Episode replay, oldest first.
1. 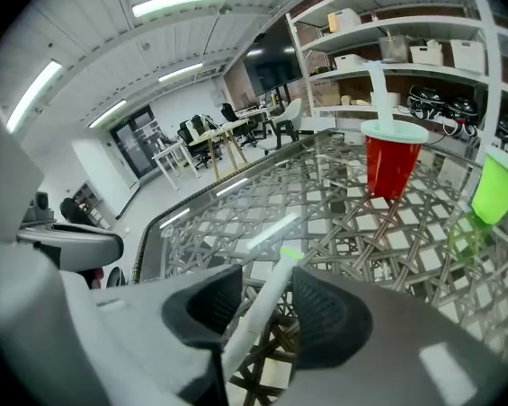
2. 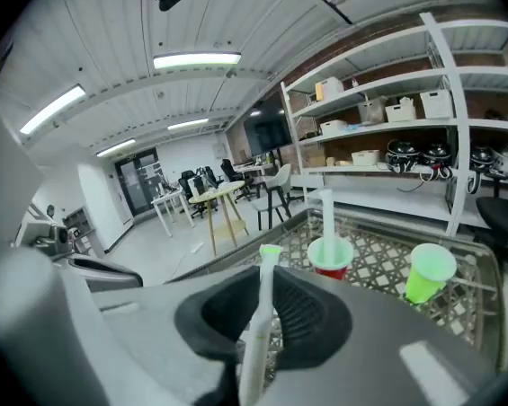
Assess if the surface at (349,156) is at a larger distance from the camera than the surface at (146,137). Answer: no
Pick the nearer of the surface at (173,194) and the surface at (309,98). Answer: the surface at (309,98)
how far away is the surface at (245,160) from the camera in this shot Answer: roughly 4.32 m
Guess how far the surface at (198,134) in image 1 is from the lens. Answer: roughly 1.07 m
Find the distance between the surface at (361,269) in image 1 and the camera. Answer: roughly 0.09 m
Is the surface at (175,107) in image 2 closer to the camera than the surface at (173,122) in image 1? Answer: yes
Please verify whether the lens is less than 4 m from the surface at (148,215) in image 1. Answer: yes
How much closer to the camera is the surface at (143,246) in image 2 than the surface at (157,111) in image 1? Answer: 1.41 m
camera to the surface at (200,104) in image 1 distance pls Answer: roughly 4.31 m
